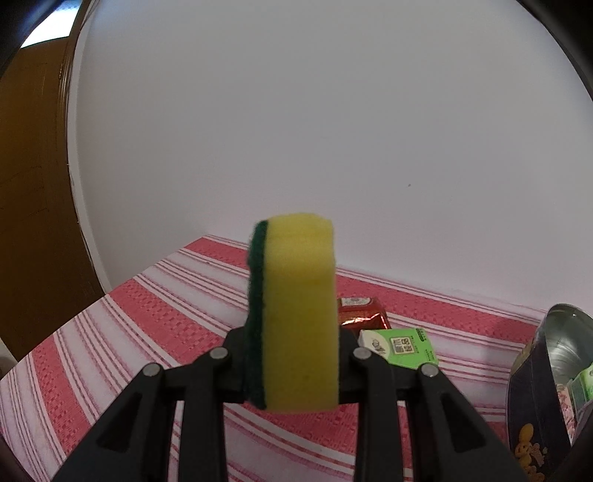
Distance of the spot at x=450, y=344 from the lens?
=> 19.6 centimeters, roughly.
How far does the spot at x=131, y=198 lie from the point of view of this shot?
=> Looks like 61.4 centimeters.
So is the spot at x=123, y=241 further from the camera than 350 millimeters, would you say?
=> yes
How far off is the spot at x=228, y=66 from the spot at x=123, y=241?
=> My estimate is 84.2 centimeters.
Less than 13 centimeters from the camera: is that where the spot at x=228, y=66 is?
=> no
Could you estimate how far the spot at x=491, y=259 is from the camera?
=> Roughly 25.1 centimeters from the viewpoint.
